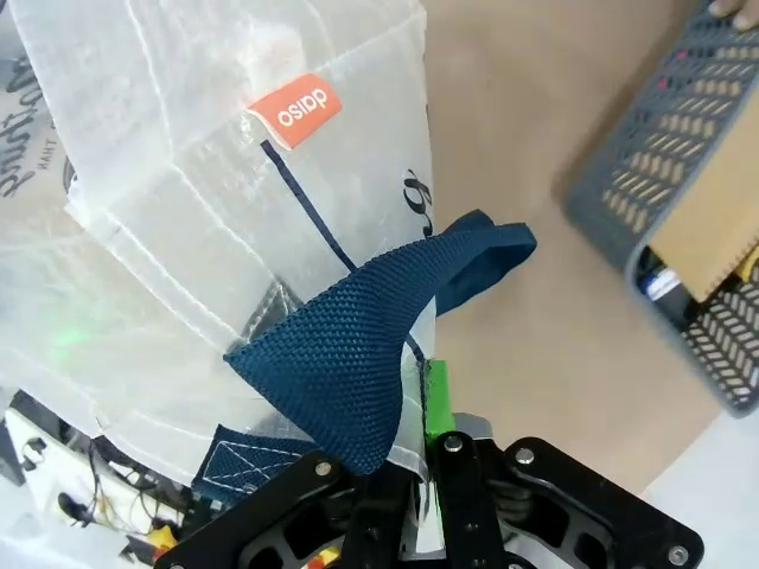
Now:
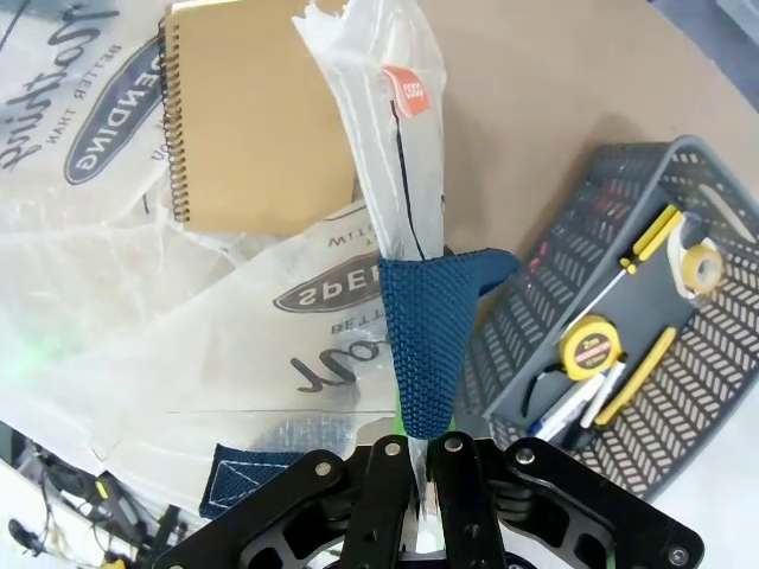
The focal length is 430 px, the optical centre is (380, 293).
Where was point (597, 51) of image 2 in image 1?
out of view
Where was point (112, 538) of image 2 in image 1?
[158, 505]
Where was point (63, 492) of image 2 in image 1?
[111, 463]
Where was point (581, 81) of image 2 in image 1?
[595, 31]
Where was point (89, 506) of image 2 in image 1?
[136, 475]
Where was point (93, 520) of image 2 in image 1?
[140, 489]
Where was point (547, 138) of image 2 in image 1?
[563, 91]
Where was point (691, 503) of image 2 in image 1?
[726, 468]
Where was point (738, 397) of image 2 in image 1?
out of view
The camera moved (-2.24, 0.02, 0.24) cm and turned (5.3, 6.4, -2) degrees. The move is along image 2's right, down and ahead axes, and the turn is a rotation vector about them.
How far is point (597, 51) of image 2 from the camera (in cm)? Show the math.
In image 1: out of view, so can't triangulate
Depth by eye ≈ 30.3 cm
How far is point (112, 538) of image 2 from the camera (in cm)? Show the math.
In image 1: (158, 505)
Lens distortion: too large to triangulate
Depth by eye ≈ 69.5 cm
